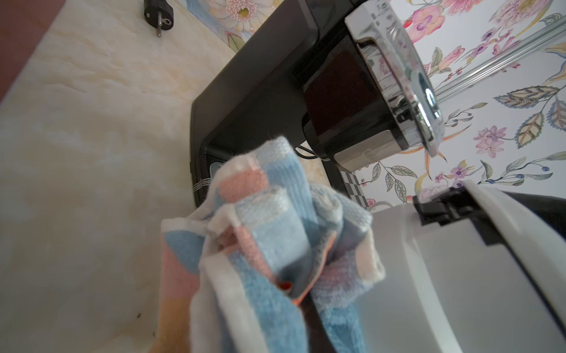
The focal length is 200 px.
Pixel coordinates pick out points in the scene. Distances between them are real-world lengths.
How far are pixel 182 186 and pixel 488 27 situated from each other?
862 mm

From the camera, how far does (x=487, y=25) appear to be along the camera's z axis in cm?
54.8

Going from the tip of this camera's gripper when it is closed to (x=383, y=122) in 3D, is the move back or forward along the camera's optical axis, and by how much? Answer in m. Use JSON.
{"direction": "forward", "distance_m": 0.041}

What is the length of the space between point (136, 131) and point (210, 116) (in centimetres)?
7.7

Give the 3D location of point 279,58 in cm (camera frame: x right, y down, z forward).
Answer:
(0.0, -9.6, 17.9)

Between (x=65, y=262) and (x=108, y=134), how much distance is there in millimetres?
106

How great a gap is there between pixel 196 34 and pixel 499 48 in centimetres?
88.3

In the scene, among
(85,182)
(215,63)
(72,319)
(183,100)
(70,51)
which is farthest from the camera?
(215,63)

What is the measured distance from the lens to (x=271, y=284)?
0.061 metres

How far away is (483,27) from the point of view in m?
0.551

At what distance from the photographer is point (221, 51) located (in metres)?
0.416

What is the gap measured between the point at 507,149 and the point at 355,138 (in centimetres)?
75.4

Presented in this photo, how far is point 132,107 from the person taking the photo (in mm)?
216

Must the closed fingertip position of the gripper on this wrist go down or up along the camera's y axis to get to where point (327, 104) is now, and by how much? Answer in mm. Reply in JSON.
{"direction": "up", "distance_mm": 102}

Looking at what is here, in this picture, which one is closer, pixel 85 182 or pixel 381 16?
pixel 381 16

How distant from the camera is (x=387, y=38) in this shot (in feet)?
0.420

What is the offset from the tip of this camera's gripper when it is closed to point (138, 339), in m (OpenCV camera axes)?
(-0.103, 0.064, 0.048)

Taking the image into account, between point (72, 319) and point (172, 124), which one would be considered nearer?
point (72, 319)

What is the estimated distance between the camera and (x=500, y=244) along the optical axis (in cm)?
7.3

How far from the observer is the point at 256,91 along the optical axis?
7.63 inches

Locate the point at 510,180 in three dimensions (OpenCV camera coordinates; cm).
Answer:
(65.5, 2.4, 56.4)

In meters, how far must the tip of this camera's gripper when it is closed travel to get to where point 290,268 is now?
0.035

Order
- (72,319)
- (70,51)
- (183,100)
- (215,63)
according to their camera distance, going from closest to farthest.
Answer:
(72,319) → (70,51) → (183,100) → (215,63)

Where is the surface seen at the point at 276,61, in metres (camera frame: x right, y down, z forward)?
(-0.003, -0.095, 0.182)

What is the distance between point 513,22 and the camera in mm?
551

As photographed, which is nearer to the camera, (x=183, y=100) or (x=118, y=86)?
(x=118, y=86)

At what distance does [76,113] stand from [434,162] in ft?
2.906
